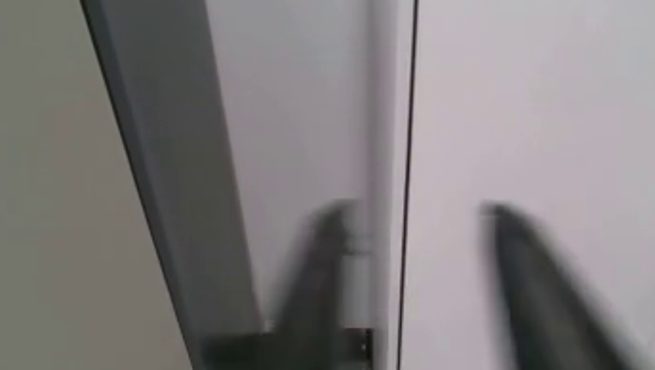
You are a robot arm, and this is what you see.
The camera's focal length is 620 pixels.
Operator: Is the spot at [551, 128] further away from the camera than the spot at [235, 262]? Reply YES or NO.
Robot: NO
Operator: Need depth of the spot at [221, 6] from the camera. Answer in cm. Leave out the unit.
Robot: 75
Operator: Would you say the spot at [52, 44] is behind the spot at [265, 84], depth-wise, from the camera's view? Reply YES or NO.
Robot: NO
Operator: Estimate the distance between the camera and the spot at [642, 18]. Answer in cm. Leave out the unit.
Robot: 43
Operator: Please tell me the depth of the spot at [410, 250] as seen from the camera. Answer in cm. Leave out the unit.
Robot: 56
